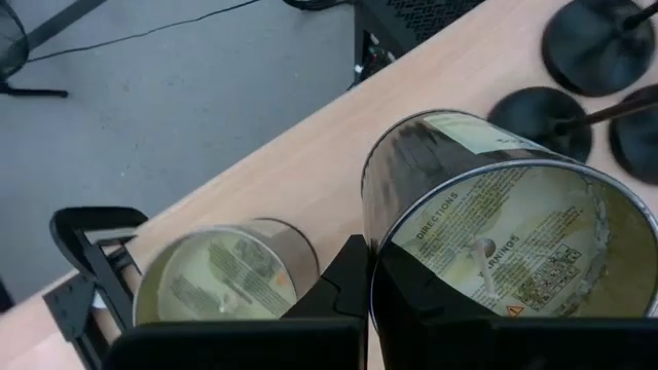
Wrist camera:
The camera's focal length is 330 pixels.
distance camera to pixel (621, 222) (inches): 3.9
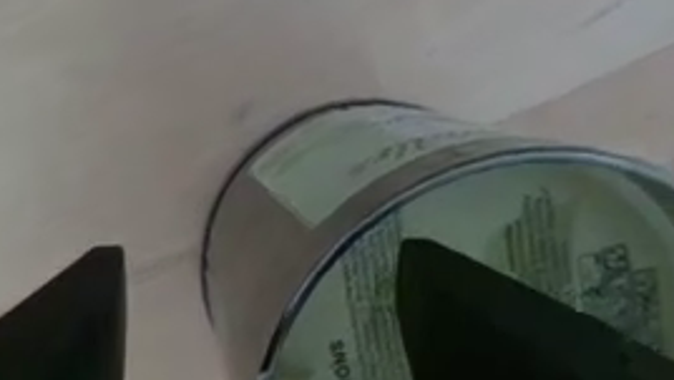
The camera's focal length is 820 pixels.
distance camera to pixel (222, 109) (inches): 7.4
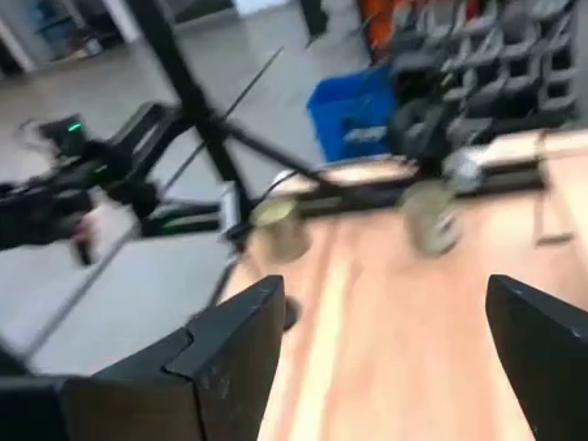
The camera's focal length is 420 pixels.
distance camera to pixel (570, 380) (inches): 2.6
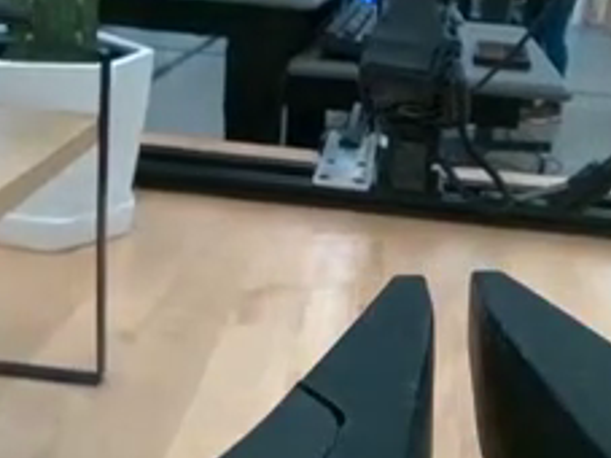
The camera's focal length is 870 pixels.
distance camera to pixel (510, 114) (inches): 43.1
